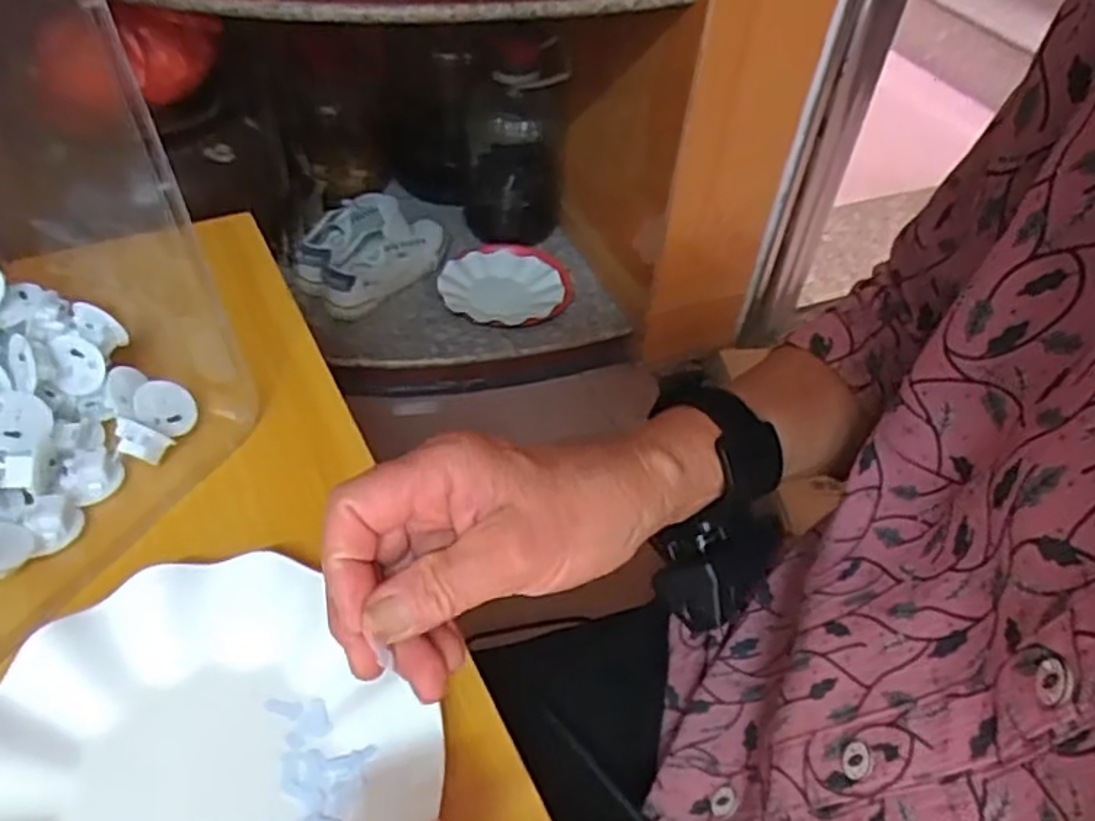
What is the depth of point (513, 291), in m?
1.262
